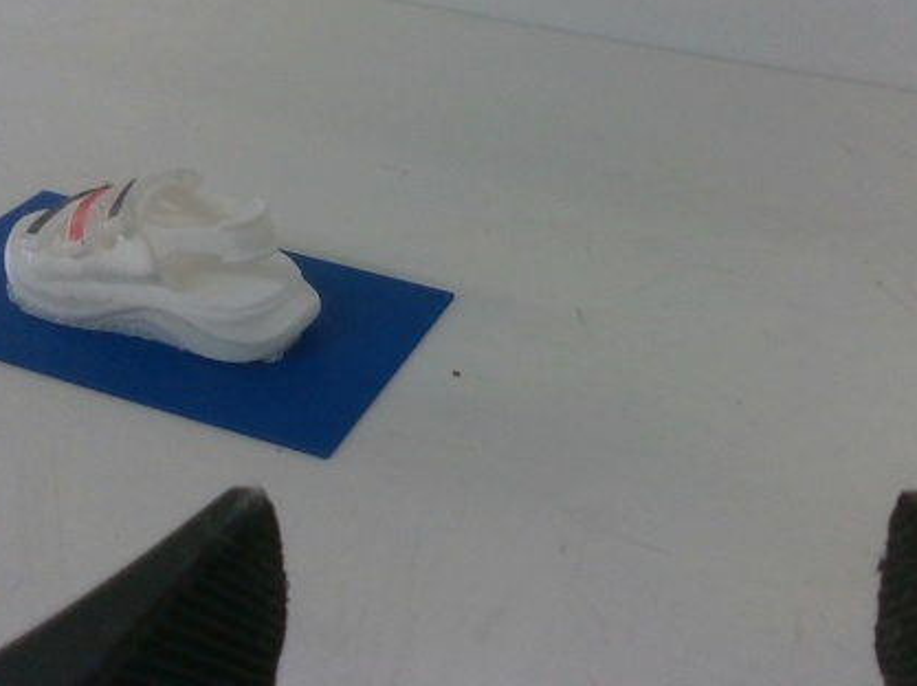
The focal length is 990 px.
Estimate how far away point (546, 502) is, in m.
0.31
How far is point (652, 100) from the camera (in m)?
0.55
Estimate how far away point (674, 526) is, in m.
0.31
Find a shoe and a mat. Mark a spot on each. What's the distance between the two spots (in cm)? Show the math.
Shoe: pixel (161, 280), depth ≈ 33.6 cm
Mat: pixel (359, 344), depth ≈ 36.4 cm
Offset across the image ≈ 6.6 cm
Depth offset = 36.4 - 33.6 = 2.8 cm
Straight-line distance = sqrt(offset across the image^2 + depth offset^2) = sqrt(6.6^2 + 2.8^2) = 7.2 cm
